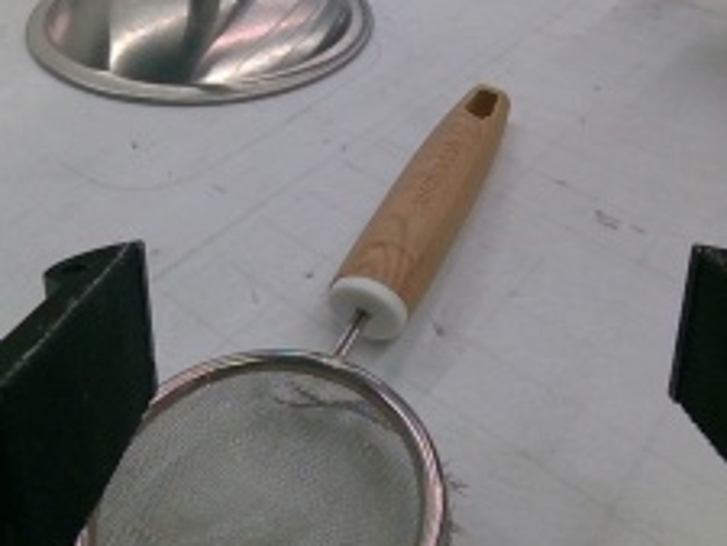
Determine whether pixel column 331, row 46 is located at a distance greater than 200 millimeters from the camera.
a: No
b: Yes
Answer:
b
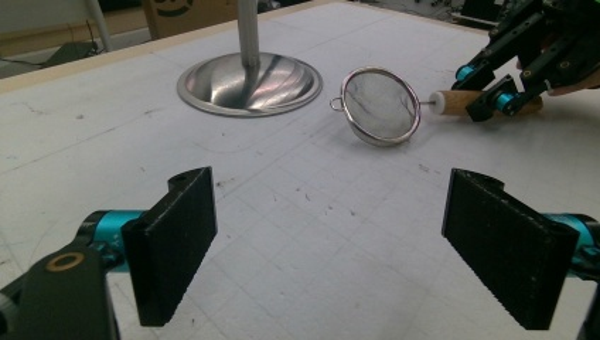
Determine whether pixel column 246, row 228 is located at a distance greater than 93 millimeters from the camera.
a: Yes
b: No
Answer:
a
